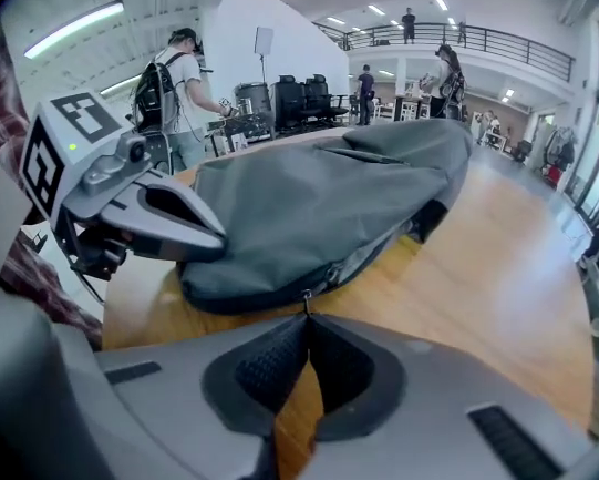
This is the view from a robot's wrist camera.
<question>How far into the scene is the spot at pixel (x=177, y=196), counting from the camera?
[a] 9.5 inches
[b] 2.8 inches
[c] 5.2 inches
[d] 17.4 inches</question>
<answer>[c]</answer>
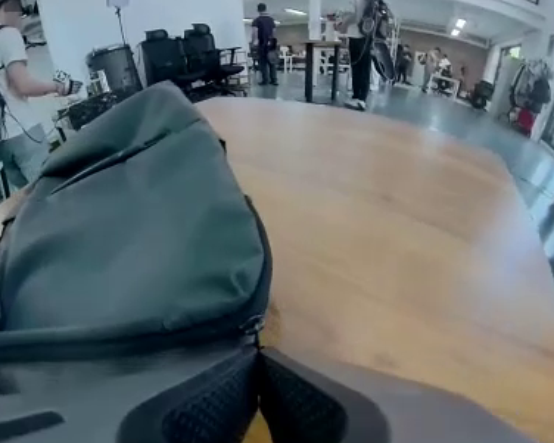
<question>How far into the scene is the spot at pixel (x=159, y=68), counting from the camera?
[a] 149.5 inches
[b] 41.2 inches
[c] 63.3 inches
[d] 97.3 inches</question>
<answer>[d]</answer>
